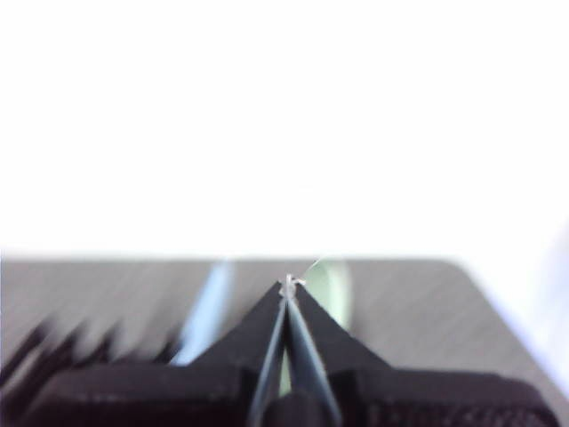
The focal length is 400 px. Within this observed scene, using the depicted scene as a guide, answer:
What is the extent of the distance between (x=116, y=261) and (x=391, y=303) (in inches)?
21.89

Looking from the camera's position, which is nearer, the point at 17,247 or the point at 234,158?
the point at 234,158

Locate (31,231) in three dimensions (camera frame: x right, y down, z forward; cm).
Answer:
(-54.7, 4.1, 84.7)

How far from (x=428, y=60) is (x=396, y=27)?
83 mm

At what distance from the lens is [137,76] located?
2.341 feet

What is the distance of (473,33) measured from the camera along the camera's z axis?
69.1 cm

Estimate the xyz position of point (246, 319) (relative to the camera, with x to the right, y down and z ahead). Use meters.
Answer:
(-0.011, 0.027, 0.102)

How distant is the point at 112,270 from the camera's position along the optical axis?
799 millimetres

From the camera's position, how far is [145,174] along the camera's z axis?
800 mm

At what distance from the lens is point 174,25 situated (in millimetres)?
675

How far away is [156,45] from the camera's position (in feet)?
2.263

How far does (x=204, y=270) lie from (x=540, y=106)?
2.359 ft

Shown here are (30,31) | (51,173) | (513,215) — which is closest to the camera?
(30,31)

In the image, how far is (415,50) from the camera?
701 millimetres

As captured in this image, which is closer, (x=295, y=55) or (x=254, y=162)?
(x=295, y=55)

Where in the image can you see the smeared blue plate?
(203, 313)

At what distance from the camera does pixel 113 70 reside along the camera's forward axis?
709 millimetres

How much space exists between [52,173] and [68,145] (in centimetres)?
7.1
